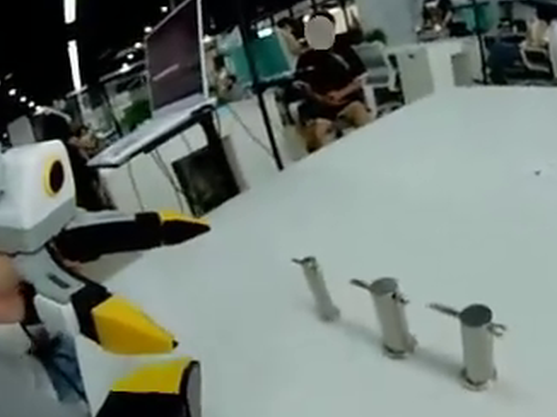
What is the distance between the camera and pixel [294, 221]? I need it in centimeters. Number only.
50.9
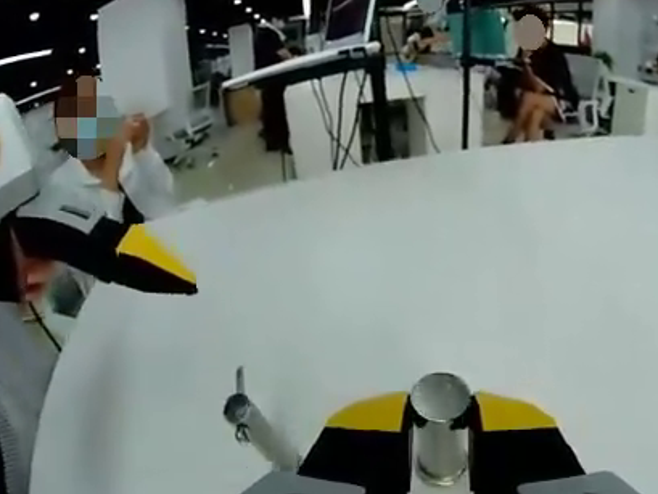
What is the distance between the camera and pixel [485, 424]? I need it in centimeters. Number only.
8.3
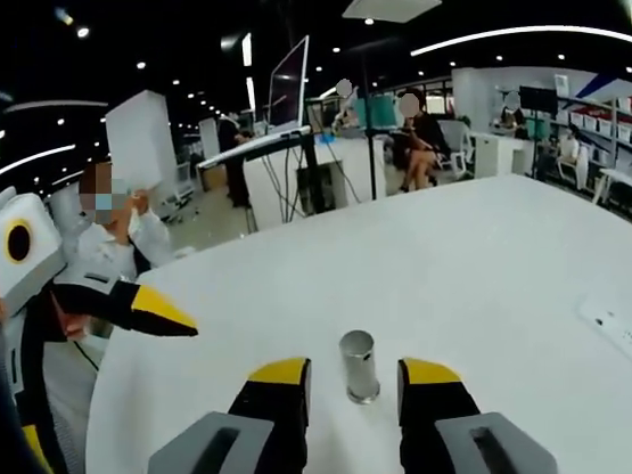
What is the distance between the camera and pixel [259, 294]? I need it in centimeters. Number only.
29.0
